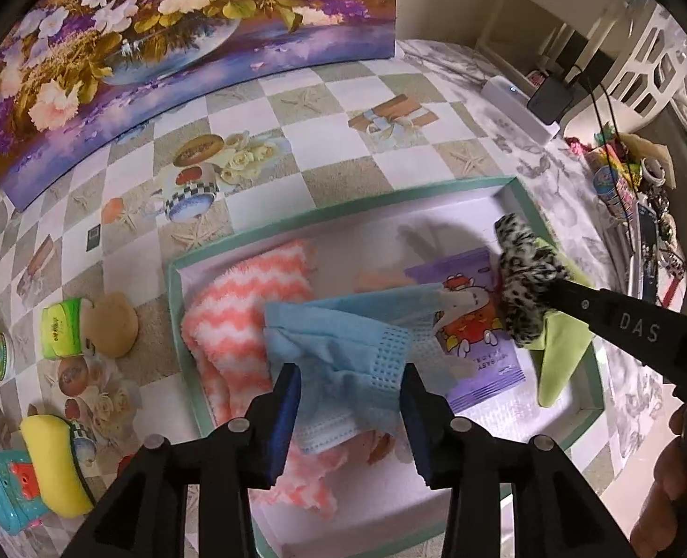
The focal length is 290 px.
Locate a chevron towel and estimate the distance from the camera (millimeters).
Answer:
(235, 322), 143 millimeters

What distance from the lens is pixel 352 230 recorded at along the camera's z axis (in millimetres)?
213

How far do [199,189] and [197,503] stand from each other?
25.5 cm

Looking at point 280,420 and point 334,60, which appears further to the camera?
point 334,60

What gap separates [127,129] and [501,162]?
439 millimetres

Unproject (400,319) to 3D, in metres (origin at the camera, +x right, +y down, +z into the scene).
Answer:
(0.028, 0.020, 0.137)

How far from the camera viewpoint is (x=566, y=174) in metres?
0.27

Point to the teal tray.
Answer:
(593, 388)

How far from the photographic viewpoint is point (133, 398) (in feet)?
0.53

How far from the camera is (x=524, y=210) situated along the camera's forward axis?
218 mm

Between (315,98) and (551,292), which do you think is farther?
(315,98)

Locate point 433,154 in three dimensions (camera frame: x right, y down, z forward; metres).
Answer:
(0.086, -0.122, 0.251)

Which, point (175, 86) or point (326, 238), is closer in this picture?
point (326, 238)

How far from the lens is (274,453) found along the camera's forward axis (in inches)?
2.65

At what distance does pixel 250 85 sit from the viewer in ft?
0.89

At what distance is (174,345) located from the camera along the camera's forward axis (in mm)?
179

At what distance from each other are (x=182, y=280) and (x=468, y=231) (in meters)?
0.23

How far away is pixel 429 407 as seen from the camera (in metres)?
0.08

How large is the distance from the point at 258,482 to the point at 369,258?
0.17 metres
